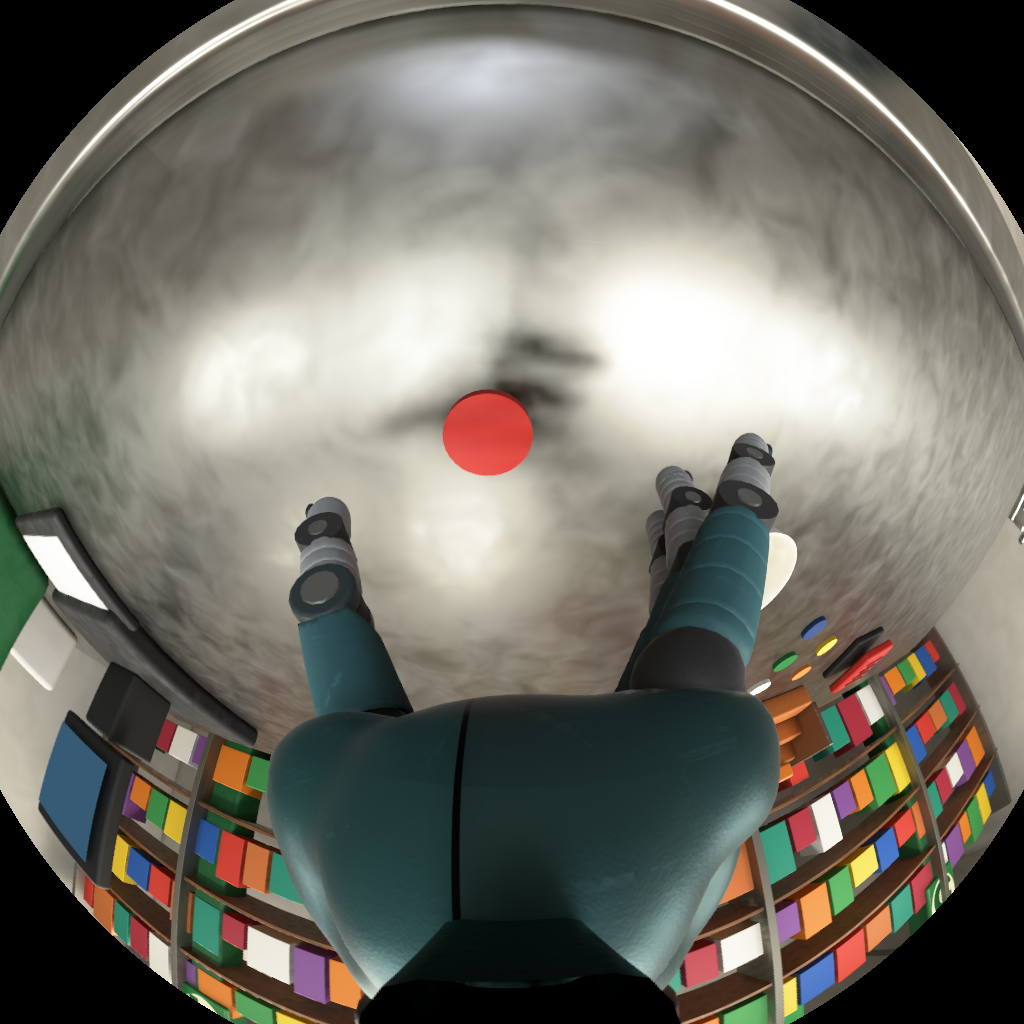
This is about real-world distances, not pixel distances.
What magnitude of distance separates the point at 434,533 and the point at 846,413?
1.177ft

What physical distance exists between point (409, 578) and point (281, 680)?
0.363 m

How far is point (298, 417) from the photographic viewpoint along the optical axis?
0.190m

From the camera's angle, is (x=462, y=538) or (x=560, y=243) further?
(x=462, y=538)

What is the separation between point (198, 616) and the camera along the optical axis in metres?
0.324

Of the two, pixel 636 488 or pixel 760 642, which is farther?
pixel 760 642

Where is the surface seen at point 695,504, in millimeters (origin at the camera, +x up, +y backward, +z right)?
(3, -112, 64)

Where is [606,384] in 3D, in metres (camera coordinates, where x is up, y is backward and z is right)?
(0.074, -0.189, 0.055)

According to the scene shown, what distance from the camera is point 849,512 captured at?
0.259 meters

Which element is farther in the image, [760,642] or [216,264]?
[760,642]

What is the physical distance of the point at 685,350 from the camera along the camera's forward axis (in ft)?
0.576

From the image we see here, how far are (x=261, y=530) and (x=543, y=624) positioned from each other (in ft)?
0.880

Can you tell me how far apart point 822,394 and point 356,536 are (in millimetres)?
380

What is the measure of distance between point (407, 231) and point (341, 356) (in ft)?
0.260

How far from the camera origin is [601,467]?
0.222 meters

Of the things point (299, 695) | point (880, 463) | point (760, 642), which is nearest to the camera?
point (880, 463)

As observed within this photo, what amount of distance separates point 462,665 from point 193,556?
12.72 inches

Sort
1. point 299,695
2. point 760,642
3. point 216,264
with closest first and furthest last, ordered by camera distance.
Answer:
point 216,264, point 760,642, point 299,695

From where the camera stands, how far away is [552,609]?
1.008 feet

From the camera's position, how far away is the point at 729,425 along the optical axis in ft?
0.670

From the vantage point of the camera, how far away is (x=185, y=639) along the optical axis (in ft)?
1.207

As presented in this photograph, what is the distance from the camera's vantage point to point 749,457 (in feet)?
0.299

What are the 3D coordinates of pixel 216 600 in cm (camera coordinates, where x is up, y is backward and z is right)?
(-10.4, -30.1, -34.7)
